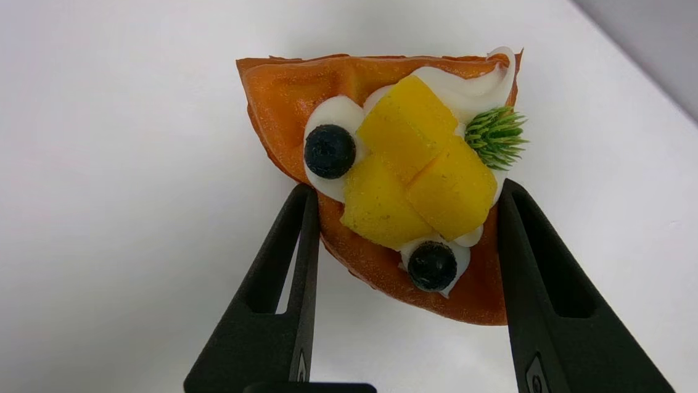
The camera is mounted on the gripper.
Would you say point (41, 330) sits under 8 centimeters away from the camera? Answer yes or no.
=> no
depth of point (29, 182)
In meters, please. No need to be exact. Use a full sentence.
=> Measured from the camera, point (29, 182) is 0.20 meters away.
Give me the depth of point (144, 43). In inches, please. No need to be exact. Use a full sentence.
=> From the viewpoint of this photo, point (144, 43) is 9 inches away.
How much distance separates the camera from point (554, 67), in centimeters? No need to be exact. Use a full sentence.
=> The estimated depth of point (554, 67) from the camera is 26 centimeters.
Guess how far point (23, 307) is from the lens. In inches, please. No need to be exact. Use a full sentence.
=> Measured from the camera, point (23, 307) is 8 inches away.
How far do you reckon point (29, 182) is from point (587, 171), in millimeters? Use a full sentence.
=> The straight-line distance between point (29, 182) and point (587, 171) is 315 millimeters.
